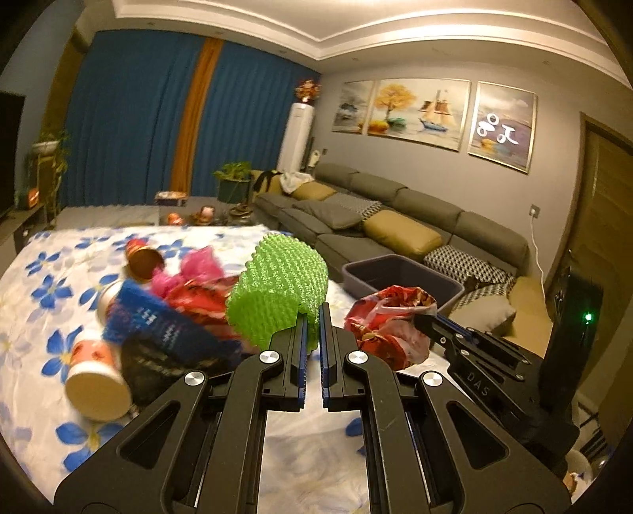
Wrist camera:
Q1. Locate a large red snack bag and estimate the distance from the camera (meters). Not visible? Then just say "n/a".
A1. (x=206, y=297), 0.2 meters

